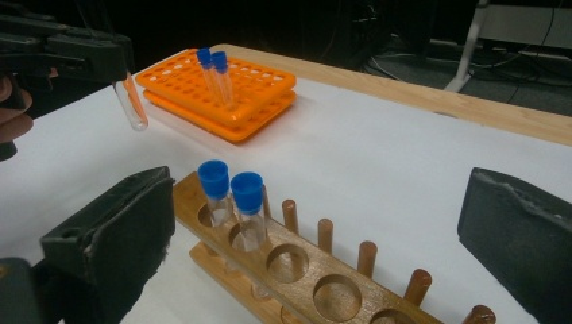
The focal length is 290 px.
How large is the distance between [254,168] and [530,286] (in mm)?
293

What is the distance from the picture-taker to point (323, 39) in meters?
1.591

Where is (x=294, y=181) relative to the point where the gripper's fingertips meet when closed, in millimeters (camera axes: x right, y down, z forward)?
(1, 15, 207)

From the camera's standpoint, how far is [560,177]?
11.11 inches

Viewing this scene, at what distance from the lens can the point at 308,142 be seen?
36.6 cm

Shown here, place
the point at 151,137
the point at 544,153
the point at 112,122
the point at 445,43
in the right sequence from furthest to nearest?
1. the point at 445,43
2. the point at 112,122
3. the point at 151,137
4. the point at 544,153

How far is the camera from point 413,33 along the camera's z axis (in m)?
1.667

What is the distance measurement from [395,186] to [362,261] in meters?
0.146

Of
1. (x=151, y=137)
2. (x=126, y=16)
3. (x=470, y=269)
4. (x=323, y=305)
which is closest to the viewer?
(x=323, y=305)

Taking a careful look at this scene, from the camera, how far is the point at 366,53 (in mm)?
1867

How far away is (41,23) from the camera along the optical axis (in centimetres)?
19.7

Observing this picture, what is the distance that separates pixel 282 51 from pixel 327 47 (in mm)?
277

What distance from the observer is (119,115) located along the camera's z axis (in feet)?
1.554

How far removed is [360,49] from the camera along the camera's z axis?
5.918 feet

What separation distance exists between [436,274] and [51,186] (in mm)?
432

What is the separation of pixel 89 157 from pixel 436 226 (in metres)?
0.428

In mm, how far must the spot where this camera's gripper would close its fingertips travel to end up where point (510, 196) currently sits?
63

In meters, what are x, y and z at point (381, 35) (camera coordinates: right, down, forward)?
(0.640, -0.843, 1.957)

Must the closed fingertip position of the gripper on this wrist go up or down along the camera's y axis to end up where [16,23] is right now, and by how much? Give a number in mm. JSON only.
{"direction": "up", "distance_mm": 96}

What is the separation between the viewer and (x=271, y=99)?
1.233 ft

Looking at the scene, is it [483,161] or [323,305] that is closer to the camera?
[323,305]

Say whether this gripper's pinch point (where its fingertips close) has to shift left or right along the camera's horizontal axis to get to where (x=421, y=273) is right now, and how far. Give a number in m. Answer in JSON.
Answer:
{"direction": "right", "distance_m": 0.064}

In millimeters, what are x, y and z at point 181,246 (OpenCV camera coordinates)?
(-97, 79, 274)

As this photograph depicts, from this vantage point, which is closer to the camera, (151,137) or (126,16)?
(151,137)

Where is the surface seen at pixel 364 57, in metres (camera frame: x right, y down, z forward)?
(0.508, -0.667, 1.874)

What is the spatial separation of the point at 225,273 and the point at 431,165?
0.235 m

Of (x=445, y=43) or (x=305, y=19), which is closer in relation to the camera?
(x=305, y=19)
